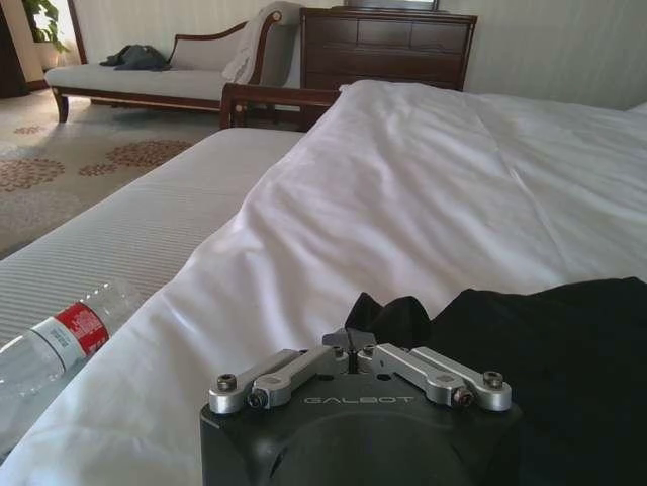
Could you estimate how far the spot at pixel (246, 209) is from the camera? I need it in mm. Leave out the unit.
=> 508
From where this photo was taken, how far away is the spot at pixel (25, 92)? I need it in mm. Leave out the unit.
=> 3860
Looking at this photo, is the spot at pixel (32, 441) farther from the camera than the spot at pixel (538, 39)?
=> no
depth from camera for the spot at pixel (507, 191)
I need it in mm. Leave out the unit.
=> 565
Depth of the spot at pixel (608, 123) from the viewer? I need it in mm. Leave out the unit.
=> 1049
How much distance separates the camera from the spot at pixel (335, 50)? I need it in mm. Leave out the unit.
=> 2776
